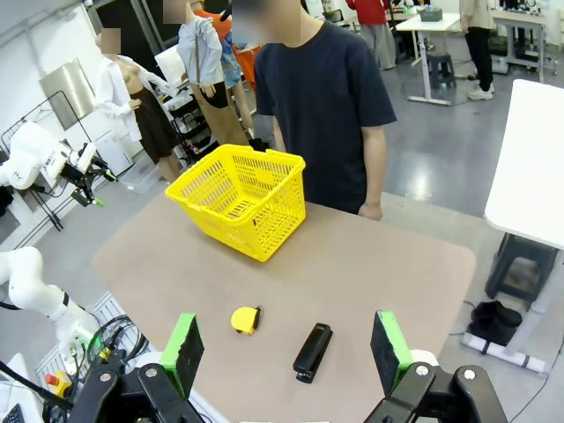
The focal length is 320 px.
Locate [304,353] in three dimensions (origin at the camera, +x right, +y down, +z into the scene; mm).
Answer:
(52, 252, 577)

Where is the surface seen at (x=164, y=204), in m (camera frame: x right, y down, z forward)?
(-0.509, -0.079, 1.389)

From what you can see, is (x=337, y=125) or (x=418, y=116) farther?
(x=418, y=116)

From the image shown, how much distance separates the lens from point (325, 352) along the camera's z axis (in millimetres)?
614

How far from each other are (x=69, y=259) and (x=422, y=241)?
11.109 feet

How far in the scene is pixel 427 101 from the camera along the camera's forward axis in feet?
9.33

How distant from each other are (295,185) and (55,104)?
13.085 feet

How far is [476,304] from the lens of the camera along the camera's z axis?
1308 millimetres

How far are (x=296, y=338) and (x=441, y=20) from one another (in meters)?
3.08

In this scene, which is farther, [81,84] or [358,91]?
[81,84]

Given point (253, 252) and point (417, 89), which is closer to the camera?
point (253, 252)

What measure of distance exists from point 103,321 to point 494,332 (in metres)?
1.71

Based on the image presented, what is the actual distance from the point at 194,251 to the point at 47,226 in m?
3.88

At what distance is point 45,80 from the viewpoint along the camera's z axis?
2988 millimetres

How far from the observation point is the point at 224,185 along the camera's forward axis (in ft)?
3.40

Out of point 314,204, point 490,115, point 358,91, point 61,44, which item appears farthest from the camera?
point 61,44

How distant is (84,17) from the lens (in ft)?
9.89

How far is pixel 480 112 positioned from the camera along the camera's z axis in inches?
95.92

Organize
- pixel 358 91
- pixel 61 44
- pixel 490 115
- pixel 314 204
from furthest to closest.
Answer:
pixel 61 44
pixel 490 115
pixel 314 204
pixel 358 91

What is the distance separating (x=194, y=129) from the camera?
9.295 feet

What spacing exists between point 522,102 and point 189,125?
2.67m

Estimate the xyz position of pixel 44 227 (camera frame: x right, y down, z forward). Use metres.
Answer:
(-3.207, 0.087, 3.627)

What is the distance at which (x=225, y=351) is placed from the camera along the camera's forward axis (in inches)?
28.35
